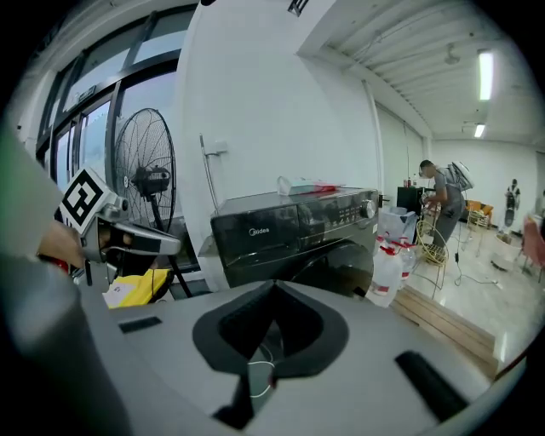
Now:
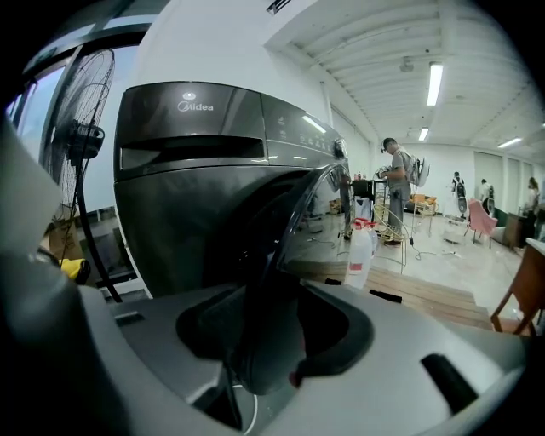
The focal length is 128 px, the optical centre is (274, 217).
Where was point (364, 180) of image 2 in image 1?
[414, 188]
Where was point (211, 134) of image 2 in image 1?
[269, 246]
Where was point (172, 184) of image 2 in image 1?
[253, 270]
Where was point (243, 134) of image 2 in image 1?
[287, 240]
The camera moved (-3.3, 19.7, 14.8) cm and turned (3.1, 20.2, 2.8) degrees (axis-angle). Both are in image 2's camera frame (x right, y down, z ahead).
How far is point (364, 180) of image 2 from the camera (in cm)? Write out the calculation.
Match in image 1: (414, 188)
Lens distortion: too large to triangulate
Estimated depth ≈ 198.5 cm
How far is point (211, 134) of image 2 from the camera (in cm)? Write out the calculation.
Match in image 1: (269, 246)
Lens distortion: too large to triangulate
Estimated depth ≈ 14.0 cm
